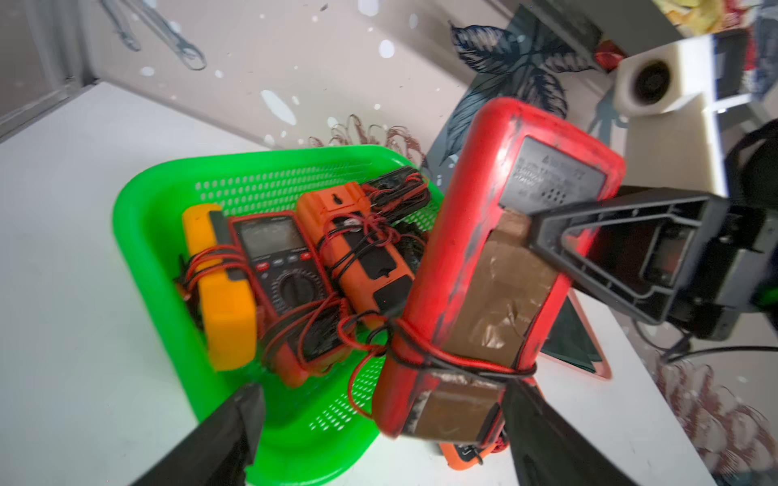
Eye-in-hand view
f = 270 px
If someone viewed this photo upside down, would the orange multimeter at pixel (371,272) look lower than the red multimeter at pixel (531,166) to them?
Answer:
no
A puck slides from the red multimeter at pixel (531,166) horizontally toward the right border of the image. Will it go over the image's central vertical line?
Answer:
no
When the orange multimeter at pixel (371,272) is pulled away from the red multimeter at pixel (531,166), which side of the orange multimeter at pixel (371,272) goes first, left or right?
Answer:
left
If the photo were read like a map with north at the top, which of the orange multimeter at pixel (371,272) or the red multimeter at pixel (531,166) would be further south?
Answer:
the orange multimeter
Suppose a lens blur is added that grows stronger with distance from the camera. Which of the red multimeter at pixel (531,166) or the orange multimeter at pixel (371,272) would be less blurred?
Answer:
the red multimeter
